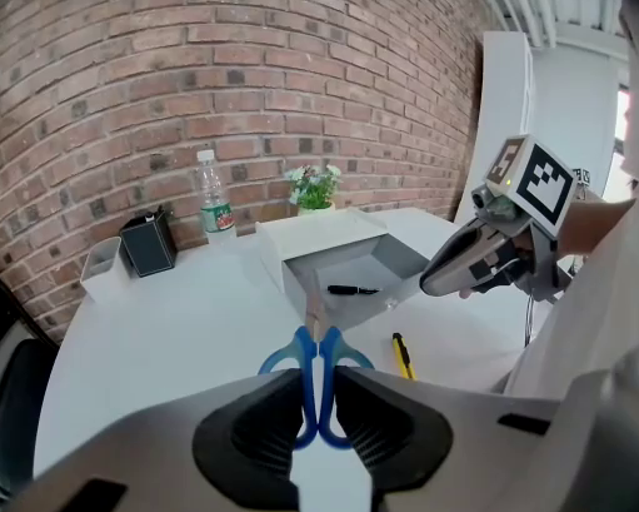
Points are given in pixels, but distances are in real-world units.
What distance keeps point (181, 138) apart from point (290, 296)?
1.380ft

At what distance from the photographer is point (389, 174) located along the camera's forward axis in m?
0.714

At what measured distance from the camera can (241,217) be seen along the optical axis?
49.3 centimetres

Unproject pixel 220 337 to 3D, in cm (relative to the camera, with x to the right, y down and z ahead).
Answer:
(-13.6, 11.1, 22.8)

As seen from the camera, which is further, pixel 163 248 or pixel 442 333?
pixel 163 248

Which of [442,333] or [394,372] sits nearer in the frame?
[394,372]

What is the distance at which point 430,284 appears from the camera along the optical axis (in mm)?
189

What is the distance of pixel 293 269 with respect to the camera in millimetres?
317

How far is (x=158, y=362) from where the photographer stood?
0.588 ft

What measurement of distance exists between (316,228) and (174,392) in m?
0.338

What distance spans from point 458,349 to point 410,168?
0.782m

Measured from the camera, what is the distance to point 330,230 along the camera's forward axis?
1.168 ft

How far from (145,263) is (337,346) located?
43.6cm

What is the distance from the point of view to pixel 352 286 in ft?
1.063

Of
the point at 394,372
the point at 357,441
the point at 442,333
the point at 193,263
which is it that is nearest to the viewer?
the point at 357,441

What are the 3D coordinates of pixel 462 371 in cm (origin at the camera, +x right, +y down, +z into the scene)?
(19.0, 14.8, 19.0)

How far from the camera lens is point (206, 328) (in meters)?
0.238

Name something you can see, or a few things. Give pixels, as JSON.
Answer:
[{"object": "wall", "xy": [159, 84]}, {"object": "scissors", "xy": [279, 357]}]
